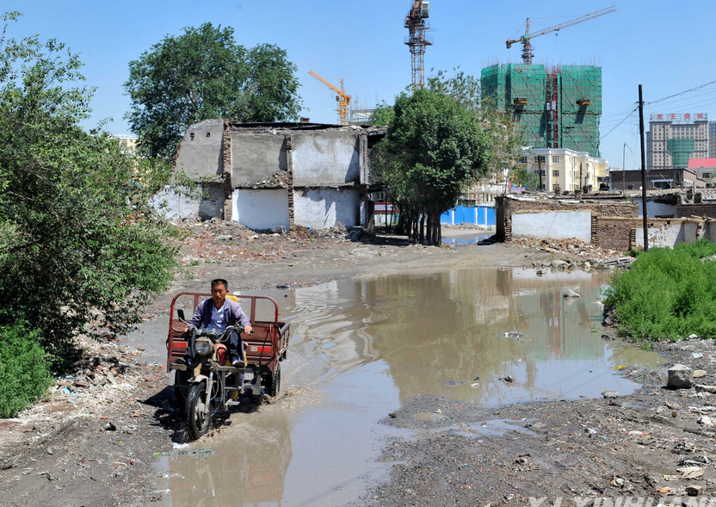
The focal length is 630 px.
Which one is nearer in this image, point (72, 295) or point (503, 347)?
point (72, 295)

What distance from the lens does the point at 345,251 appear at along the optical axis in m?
31.0

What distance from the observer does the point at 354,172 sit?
129 feet

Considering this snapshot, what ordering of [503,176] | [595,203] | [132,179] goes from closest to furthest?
[132,179], [595,203], [503,176]

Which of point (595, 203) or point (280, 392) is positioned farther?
point (595, 203)

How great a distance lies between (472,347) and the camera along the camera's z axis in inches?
502

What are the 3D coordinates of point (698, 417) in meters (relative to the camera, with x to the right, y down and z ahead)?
(4.14, 1.99, 7.63)

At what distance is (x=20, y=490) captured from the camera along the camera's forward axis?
5.70 m

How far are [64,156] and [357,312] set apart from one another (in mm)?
9949

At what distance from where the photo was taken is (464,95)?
4146 cm

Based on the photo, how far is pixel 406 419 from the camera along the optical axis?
8.12 metres

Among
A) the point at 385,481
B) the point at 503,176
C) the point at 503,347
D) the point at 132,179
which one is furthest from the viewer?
the point at 503,176

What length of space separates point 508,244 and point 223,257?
17.0m

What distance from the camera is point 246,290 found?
65.5ft

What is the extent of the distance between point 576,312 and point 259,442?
11.9m

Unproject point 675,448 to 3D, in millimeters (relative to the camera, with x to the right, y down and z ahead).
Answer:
(3302, 2025, 6533)

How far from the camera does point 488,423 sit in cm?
782

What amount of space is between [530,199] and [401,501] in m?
34.1

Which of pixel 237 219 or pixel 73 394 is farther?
pixel 237 219

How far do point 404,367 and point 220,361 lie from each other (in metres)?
4.49

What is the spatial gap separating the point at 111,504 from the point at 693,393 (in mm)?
7544

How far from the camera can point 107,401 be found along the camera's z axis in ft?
26.7

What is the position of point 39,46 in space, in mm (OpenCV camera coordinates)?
(-4533, -2937, 9062)
